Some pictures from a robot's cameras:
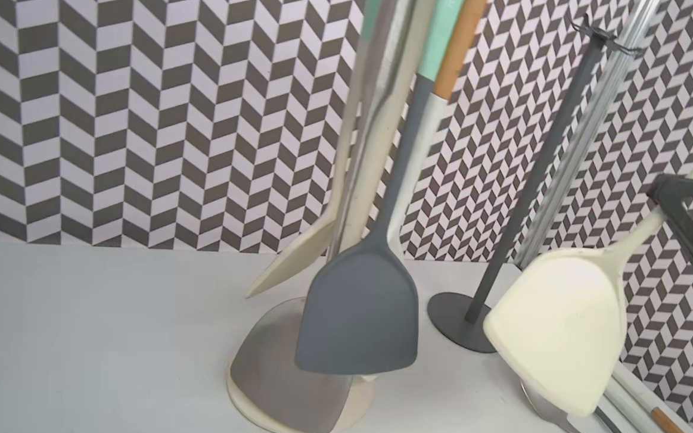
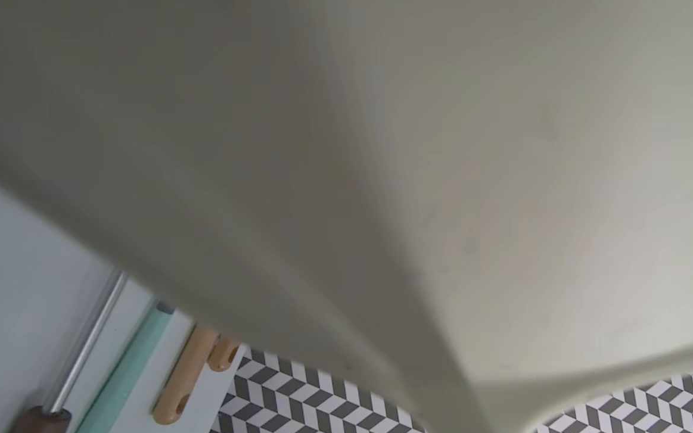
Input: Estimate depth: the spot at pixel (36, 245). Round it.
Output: Maybe 9 inches.
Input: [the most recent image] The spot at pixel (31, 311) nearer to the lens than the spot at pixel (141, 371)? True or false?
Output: True.
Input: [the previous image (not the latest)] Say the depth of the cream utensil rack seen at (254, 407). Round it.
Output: The camera is 14 inches from the cream utensil rack seen at (254, 407).
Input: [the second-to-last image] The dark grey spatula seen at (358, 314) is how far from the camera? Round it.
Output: It's roughly 12 inches from the lens.
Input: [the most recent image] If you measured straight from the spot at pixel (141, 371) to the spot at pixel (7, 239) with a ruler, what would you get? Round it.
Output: Roughly 6 inches.
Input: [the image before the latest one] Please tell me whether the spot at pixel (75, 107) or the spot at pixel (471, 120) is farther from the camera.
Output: I'd go with the spot at pixel (471, 120).
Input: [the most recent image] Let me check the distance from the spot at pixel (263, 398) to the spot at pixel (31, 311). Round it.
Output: Best guess: 15 inches.
